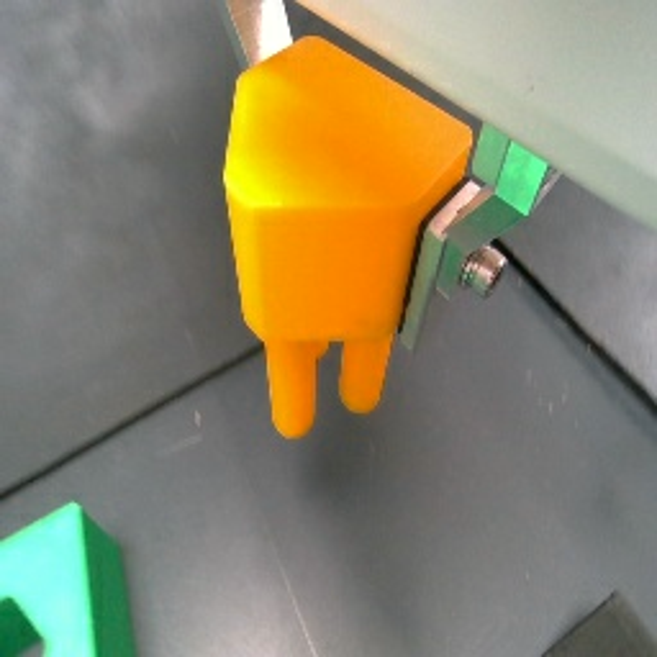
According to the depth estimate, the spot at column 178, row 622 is 0.213 metres from the camera.
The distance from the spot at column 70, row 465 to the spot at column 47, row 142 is 0.150 metres.
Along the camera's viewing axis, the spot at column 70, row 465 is 0.255 metres out.
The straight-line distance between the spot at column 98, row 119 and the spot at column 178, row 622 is 0.224 metres.
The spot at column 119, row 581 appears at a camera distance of 0.213 metres.
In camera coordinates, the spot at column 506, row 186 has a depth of 0.094 metres.
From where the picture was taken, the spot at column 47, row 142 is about 0.235 metres away.
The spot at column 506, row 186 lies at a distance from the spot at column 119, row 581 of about 0.231 metres.
